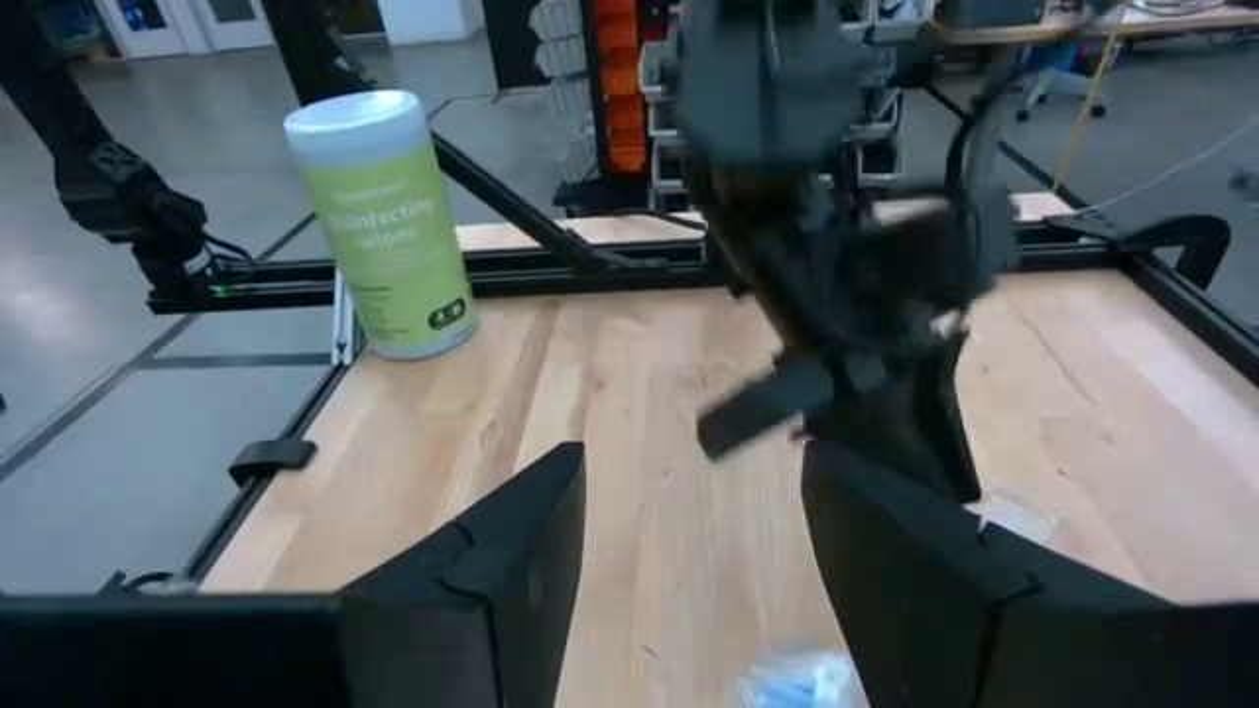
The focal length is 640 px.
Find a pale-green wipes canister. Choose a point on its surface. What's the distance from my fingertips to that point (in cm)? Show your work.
Where the fingertips would meet: at (694, 463), depth ≈ 10.9 cm
Pale-green wipes canister: at (360, 140), depth ≈ 46.3 cm
Ahead = object depth - fingertip depth = 46.3 - 10.9 = 35.4 cm
Right of the fingertips ≈ -21.0 cm
Down from the fingertips ≈ -17.7 cm
Straight-line distance = √(ahead² + right² + down²) = √(35.4² + (-21.0)² + (-17.7)²) = 44.8 cm
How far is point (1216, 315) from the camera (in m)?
0.496
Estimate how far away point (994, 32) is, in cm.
180.8
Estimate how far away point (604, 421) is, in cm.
48.4
